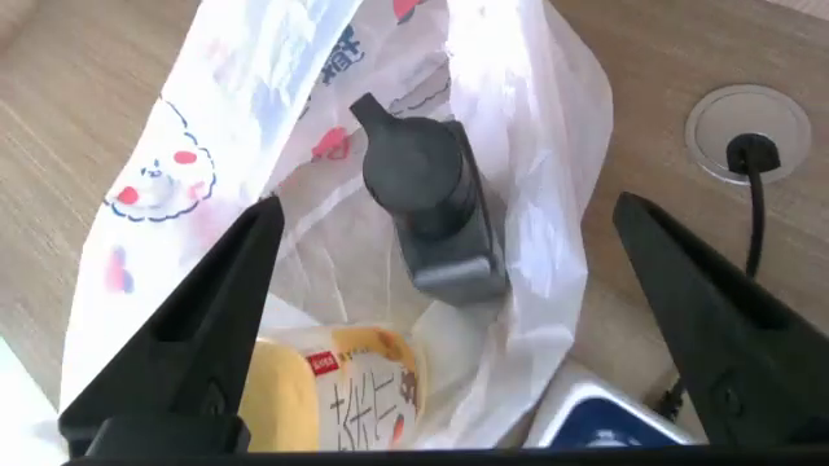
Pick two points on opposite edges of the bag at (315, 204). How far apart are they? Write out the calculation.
Actual size ≈ 24.5 cm
Edge pixels: (116, 182), (579, 235)
Size in the image = sqrt((579 - 116)^2 + (235 - 182)^2) = 466 px
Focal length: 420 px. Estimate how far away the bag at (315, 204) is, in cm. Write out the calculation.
Distance = focal length * actual size / size in the image = 420 * 24.5 / 466 = 22.1 cm
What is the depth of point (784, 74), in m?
0.233
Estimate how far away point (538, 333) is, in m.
0.178
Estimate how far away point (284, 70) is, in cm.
20.5
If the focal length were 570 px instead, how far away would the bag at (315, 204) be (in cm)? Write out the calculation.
Distance = focal length * actual size / size in the image = 570 * 24.5 / 466 = 30.0 cm
